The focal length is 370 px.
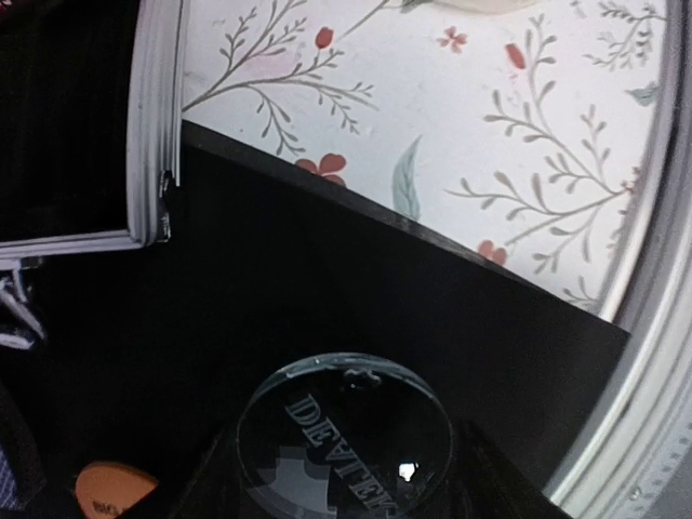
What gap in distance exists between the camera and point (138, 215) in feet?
0.25

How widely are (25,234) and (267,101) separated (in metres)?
0.08

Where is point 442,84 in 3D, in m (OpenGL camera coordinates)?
(0.033, 0.057, -0.112)

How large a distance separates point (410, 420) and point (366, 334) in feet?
0.11

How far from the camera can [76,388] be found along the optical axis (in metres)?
0.11

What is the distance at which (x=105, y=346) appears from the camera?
0.359 feet

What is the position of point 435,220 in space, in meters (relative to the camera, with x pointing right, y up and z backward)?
(0.030, 0.011, -0.117)

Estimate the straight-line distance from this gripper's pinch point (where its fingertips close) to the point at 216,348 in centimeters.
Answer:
5.1

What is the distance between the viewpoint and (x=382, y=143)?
0.11 meters

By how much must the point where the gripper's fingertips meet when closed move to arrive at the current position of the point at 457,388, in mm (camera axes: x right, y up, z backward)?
(40, 5, -26)

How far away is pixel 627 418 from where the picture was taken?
139 mm

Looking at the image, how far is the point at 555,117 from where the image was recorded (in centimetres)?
11.7

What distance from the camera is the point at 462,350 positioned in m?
0.12

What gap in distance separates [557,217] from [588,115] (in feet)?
0.15

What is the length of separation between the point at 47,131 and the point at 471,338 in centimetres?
15.2

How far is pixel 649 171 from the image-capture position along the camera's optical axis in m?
0.12

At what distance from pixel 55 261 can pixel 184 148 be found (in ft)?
0.21

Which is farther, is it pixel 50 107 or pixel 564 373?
pixel 564 373

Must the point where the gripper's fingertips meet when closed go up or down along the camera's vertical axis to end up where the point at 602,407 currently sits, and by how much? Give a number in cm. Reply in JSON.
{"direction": "down", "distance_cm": 2.1}

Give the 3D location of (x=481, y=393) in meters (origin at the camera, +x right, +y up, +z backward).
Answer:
(0.050, -0.049, -0.119)

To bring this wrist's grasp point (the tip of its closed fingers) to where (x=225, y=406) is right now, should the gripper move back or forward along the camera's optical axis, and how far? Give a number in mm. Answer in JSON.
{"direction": "forward", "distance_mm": 22}

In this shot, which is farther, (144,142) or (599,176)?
(599,176)

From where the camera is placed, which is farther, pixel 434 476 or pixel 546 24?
pixel 546 24

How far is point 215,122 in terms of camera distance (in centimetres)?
10.6

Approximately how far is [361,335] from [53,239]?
0.312 ft
